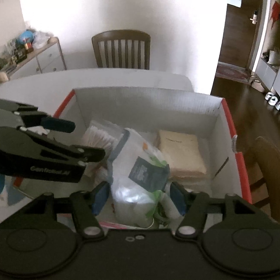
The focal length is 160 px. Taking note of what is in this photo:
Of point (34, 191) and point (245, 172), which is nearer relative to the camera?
point (245, 172)

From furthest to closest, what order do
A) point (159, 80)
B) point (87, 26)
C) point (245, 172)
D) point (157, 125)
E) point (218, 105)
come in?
1. point (87, 26)
2. point (159, 80)
3. point (157, 125)
4. point (218, 105)
5. point (245, 172)

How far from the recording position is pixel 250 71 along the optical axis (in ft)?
6.974

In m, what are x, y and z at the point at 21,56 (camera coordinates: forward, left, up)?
(0.862, 0.918, 0.661)

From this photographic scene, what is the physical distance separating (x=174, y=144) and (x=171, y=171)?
0.054 meters

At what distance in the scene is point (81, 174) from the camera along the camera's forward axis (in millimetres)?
132

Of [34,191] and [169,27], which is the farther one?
[169,27]

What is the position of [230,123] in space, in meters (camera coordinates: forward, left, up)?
(0.204, -0.131, 0.025)

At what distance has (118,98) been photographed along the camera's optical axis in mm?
281

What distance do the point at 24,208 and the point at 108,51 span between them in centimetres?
126.9

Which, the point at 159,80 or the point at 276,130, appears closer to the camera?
the point at 159,80

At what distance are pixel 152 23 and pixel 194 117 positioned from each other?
980 millimetres

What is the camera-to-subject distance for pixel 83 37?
102.3 cm

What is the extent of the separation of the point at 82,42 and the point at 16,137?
1295mm

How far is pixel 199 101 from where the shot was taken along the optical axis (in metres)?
0.255

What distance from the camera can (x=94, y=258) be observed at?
0.040 m

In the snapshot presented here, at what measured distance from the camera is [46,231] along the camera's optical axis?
1.89 inches

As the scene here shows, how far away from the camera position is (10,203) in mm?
233

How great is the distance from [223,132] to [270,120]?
6.285 ft

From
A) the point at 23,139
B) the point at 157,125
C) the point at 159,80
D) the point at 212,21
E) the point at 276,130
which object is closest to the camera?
the point at 23,139

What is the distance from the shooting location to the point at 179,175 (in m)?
0.228

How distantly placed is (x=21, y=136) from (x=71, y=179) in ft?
0.185

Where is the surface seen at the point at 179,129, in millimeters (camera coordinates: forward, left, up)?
(312, -78, 22)
